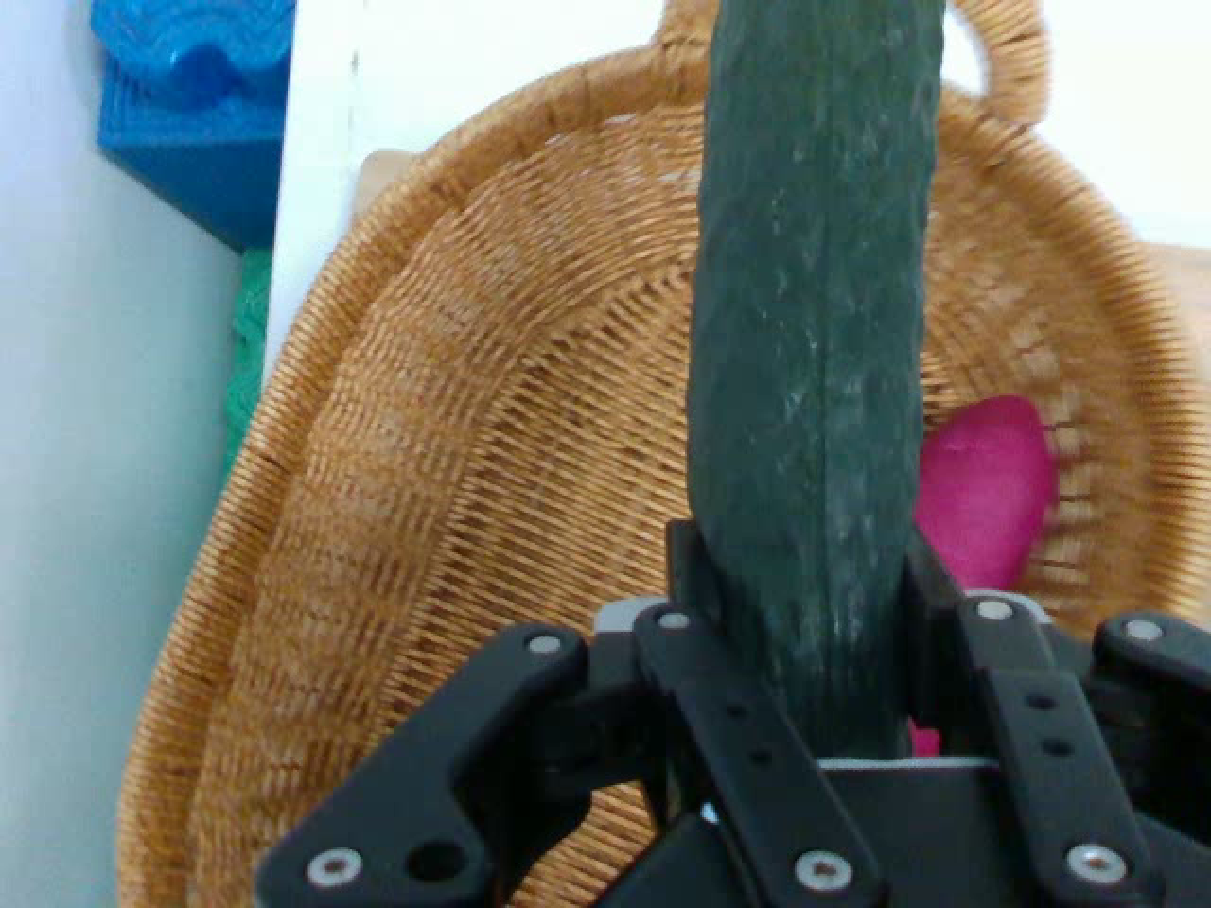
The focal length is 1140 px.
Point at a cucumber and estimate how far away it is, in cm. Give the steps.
Position in the image: (814, 339)
Endpoints: (691, 366), (917, 379)
Apparent size = √((917 - 691)² + (379 - 366)²) = 226 px
True size ≈ 3.3 cm
Depth = focal length · true size / apparent size = 1140 · 3.3 / 226 = 16.6 cm
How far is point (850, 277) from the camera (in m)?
0.161
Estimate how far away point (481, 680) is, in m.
0.135
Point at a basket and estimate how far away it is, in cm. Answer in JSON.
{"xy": [434, 492], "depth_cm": 38.5}
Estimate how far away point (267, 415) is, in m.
0.331
